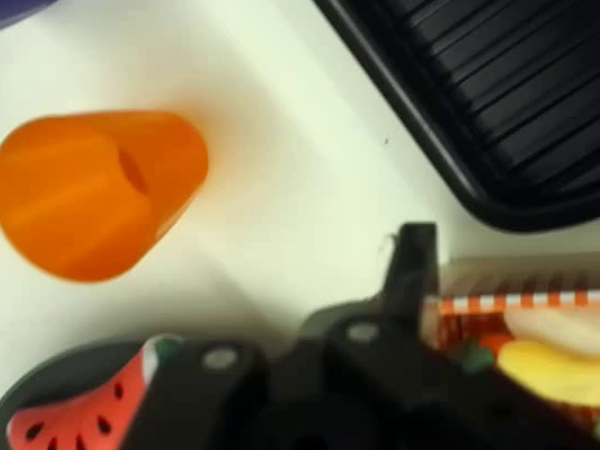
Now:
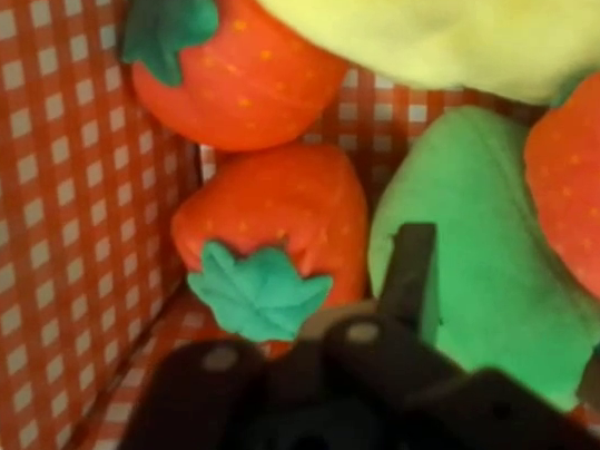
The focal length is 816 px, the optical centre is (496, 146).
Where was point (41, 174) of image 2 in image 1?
out of view
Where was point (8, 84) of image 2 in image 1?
hidden
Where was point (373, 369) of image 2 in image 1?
on the gripper
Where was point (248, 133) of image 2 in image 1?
hidden
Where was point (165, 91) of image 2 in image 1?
hidden
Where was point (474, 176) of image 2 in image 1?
out of view
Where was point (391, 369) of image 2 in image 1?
on the gripper
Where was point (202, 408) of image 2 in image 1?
on the gripper
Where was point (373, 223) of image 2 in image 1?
out of view
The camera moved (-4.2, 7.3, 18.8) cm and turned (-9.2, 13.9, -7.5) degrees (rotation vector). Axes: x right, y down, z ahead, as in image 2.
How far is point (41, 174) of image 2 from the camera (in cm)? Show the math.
Match in image 1: out of view, so can't triangulate
Depth ≈ 18.3 cm
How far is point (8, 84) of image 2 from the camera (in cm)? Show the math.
Match in image 1: hidden, so can't triangulate
Depth ≈ 16.9 cm
